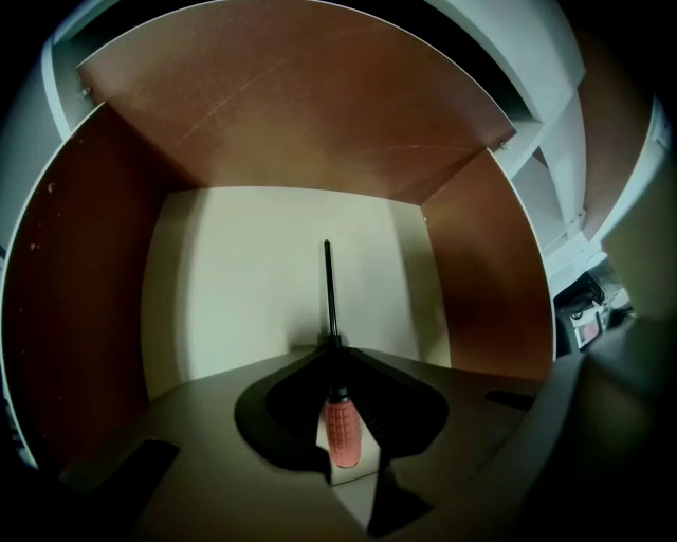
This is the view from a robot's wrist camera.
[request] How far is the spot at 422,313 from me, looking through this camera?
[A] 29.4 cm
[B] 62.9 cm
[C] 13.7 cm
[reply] C
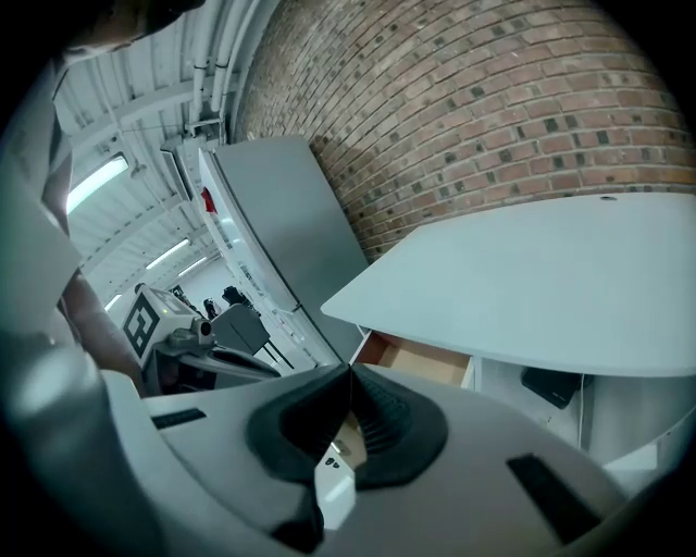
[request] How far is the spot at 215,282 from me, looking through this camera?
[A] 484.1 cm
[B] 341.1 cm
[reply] A
